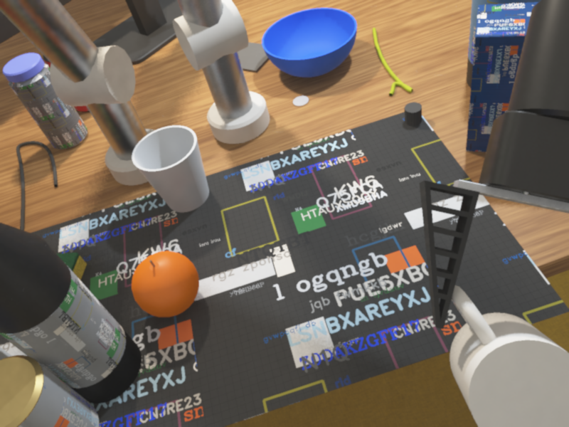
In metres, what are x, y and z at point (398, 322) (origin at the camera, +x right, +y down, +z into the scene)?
(0.116, 0.111, 0.514)

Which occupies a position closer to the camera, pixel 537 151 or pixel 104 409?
pixel 537 151

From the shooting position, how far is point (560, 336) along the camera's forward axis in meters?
1.360

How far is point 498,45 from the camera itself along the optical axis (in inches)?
21.01

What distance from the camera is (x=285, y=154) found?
28.34 inches

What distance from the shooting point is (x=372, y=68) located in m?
0.815

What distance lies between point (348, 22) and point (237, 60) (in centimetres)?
24.6

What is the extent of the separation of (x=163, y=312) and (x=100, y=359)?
0.083 meters

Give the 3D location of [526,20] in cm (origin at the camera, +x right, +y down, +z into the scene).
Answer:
(25.6, -20.3, 53.4)

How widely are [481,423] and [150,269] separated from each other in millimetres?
352

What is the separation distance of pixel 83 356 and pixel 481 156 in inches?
20.14

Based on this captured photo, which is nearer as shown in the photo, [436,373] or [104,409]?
[104,409]

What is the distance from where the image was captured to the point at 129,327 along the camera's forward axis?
22.70 inches

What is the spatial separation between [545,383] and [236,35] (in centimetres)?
52.6

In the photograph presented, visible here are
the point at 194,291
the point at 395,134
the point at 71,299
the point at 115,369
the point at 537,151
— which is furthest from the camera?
the point at 395,134

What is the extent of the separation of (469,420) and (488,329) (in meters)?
1.087

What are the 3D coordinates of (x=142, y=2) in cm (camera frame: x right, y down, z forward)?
(-27.9, -41.5, 99.5)

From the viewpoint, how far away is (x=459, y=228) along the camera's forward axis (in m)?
0.361

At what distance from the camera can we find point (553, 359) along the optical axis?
0.312 meters

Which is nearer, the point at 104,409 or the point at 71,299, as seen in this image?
the point at 71,299

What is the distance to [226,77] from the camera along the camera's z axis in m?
0.692

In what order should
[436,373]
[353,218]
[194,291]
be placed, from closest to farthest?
[194,291], [353,218], [436,373]

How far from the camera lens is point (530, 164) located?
32.5cm
